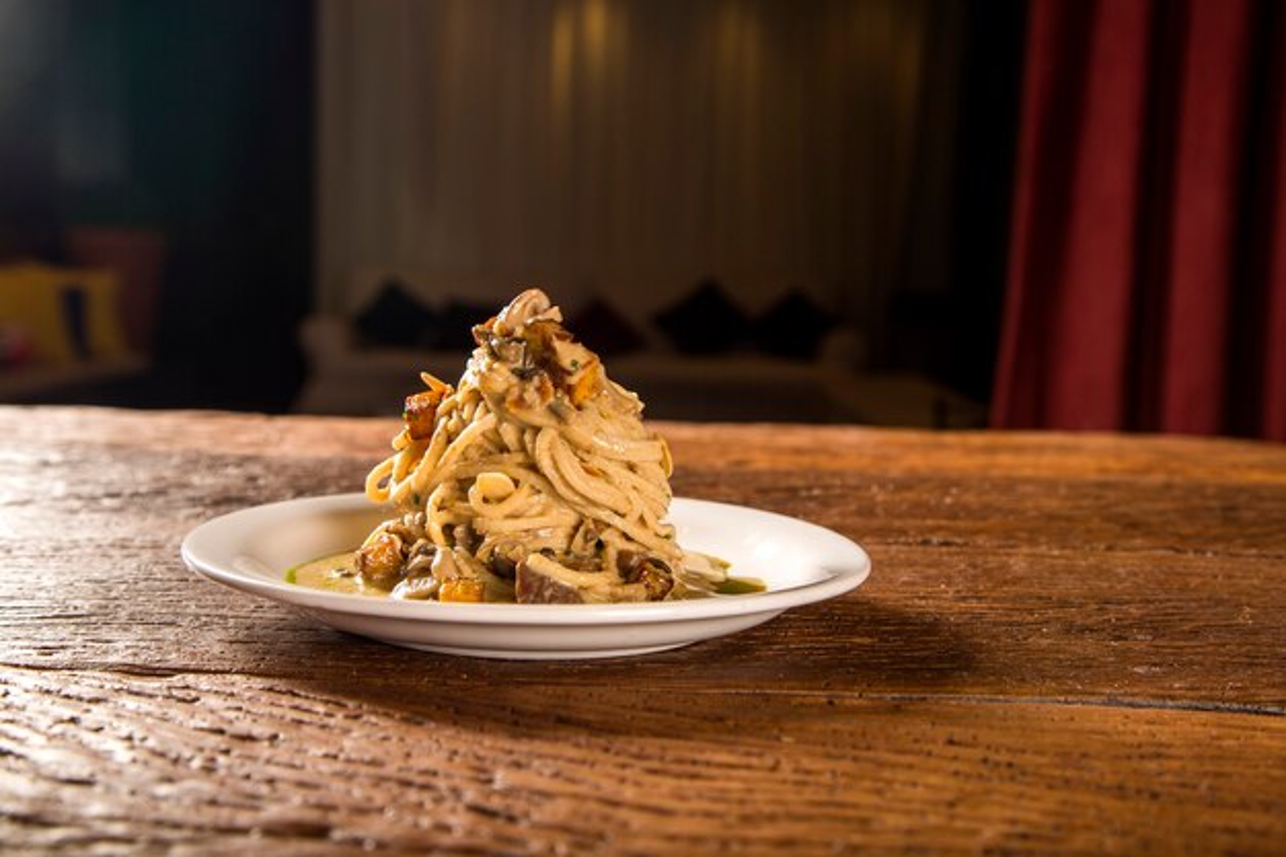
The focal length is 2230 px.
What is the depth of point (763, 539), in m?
0.960
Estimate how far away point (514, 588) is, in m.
0.843
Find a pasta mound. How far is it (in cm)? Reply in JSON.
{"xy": [528, 479], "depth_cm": 86.7}
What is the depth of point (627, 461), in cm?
89.9
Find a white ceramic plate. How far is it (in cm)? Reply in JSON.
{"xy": [528, 629], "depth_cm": 76.4}
